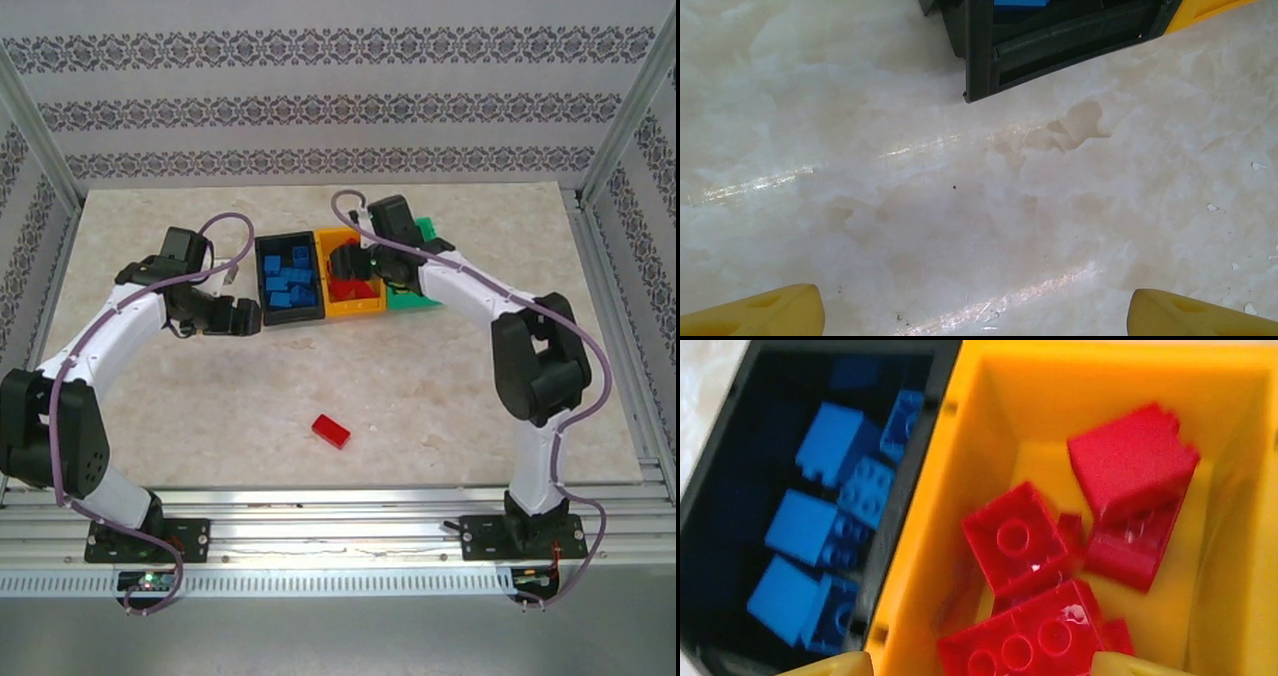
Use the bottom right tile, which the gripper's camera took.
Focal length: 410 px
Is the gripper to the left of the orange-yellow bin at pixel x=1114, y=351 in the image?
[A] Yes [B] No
A
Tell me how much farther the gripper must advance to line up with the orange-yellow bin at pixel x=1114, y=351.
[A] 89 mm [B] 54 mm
A
